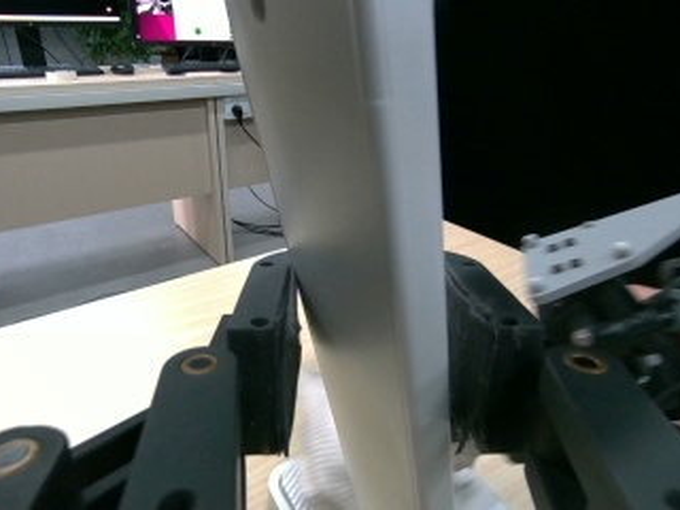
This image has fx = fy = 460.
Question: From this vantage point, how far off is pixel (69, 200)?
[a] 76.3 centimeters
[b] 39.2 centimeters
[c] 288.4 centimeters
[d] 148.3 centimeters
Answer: [d] 148.3 centimeters

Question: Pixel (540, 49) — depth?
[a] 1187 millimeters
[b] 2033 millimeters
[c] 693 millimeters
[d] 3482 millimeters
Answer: [a] 1187 millimeters

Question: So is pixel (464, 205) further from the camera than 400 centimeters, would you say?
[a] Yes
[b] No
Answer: [b] No

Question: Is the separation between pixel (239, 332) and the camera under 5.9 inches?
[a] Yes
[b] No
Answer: [a] Yes

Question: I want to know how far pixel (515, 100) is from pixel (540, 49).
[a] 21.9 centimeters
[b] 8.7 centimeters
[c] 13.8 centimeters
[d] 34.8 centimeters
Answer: [c] 13.8 centimeters

